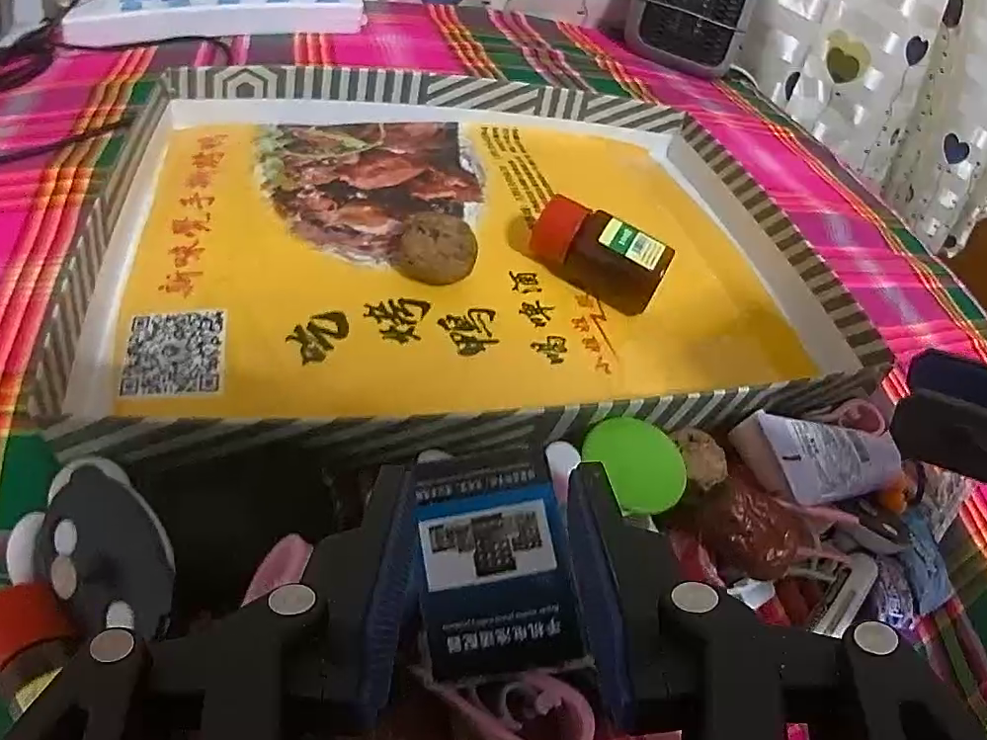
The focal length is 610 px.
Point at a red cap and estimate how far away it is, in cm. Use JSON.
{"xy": [556, 228], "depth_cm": 24.5}
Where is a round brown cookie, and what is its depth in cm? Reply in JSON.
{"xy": [438, 247], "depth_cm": 22.8}
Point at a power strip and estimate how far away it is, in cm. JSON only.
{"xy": [212, 6], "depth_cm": 39.5}
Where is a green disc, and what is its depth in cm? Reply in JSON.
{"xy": [634, 464], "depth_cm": 17.1}
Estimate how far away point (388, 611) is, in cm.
8.4
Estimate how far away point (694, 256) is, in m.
0.30
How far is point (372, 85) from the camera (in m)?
0.32
